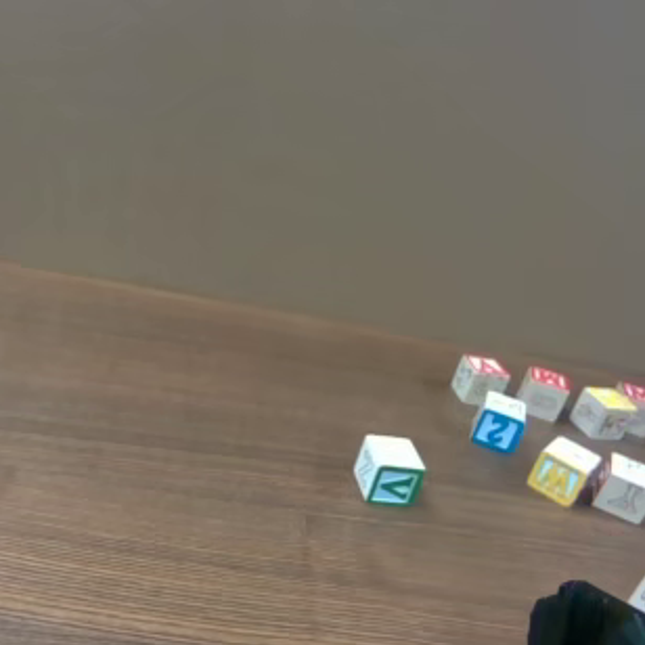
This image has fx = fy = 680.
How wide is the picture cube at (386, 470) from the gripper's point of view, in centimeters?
4.1
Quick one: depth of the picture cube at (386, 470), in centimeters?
39.3
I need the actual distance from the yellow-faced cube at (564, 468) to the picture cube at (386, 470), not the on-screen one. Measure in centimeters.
13.1
